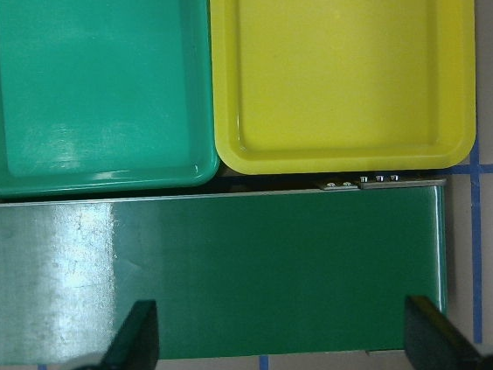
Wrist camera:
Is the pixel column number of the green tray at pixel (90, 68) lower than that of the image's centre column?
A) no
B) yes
B
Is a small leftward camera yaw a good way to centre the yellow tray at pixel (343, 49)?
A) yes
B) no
B
